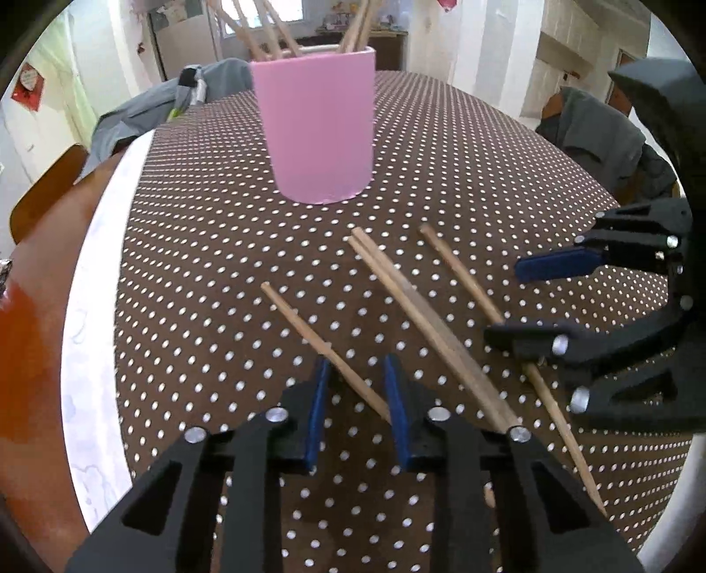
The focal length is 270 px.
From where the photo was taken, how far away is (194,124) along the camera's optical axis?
304 millimetres

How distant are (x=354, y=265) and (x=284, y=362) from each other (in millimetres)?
67

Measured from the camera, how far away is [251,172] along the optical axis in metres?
0.210

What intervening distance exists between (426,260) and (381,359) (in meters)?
0.067

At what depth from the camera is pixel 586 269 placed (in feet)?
0.336

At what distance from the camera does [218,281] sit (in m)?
0.150

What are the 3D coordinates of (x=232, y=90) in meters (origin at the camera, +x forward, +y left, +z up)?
(0.419, 0.268, 0.445)

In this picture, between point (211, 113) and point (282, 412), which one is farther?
point (211, 113)

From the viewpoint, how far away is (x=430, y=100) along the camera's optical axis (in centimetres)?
32.5

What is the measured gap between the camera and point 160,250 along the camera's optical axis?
0.551 ft

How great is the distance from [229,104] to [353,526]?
0.543 meters

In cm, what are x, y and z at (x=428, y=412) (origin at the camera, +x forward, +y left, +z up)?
(7.4, -2.2, -3.5)

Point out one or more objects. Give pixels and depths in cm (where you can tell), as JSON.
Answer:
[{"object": "brown polka-dot cloth", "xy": [198, 264], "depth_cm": 15.7}, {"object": "single chopstick", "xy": [326, 347], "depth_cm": 12.9}, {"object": "bare wooden desk", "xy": [31, 352]}, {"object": "pink cup", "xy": [318, 128], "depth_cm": 13.6}]

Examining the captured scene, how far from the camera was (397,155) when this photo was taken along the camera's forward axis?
222 millimetres

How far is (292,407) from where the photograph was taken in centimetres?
8.1

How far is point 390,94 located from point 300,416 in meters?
0.440

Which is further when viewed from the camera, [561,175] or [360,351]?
[561,175]

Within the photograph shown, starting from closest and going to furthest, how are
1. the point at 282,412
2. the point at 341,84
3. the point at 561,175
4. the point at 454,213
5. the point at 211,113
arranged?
the point at 282,412
the point at 341,84
the point at 454,213
the point at 561,175
the point at 211,113
